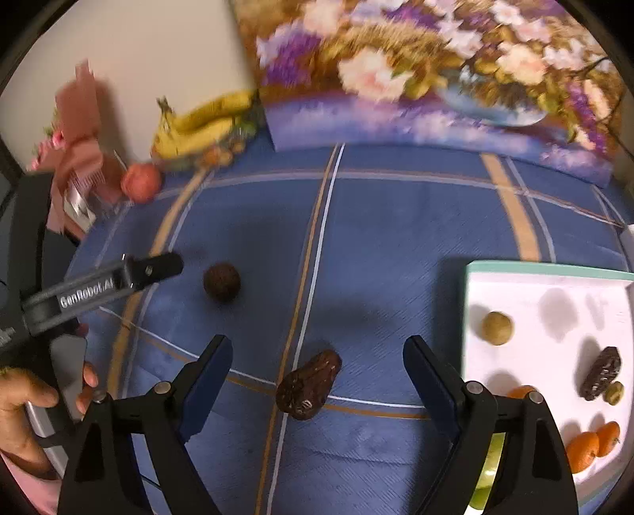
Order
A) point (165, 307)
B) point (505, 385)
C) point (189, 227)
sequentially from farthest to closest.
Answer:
1. point (189, 227)
2. point (165, 307)
3. point (505, 385)

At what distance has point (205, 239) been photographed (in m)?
0.27

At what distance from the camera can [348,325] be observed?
0.18 m

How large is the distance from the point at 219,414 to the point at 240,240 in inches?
6.87

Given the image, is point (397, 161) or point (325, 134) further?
point (325, 134)

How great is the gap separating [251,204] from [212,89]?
25.9 centimetres

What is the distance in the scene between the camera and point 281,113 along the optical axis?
275 mm

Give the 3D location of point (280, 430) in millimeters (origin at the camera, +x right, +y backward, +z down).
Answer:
(-27, -156, 121)

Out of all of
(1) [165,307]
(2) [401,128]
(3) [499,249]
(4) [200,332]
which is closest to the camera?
(3) [499,249]

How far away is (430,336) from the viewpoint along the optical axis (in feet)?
0.54

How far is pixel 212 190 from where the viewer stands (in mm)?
311

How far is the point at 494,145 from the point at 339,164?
0.22 meters

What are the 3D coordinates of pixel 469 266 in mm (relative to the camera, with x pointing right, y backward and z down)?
(111, -151, -4)

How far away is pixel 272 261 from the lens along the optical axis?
0.744ft

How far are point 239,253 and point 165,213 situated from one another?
19.1 cm

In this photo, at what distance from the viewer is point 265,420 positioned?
0.16 metres

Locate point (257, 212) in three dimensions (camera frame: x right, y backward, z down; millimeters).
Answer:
(-66, -264, -68)

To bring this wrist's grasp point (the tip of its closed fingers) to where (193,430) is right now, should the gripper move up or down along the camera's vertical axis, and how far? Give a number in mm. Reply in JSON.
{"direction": "down", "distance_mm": 18}

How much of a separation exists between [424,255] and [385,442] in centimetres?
15.2

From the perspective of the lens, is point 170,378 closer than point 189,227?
Yes

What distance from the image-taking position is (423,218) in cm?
21.0

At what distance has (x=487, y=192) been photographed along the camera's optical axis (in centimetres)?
20.7

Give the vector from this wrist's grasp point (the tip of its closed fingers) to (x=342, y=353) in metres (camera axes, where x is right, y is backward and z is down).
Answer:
(0.019, -0.045, 0.025)

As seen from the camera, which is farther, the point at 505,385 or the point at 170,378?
the point at 170,378

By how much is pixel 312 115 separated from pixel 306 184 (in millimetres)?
103

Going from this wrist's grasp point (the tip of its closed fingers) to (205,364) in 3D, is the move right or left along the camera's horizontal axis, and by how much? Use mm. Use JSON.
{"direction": "left", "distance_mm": 44}

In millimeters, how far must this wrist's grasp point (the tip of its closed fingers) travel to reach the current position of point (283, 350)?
68
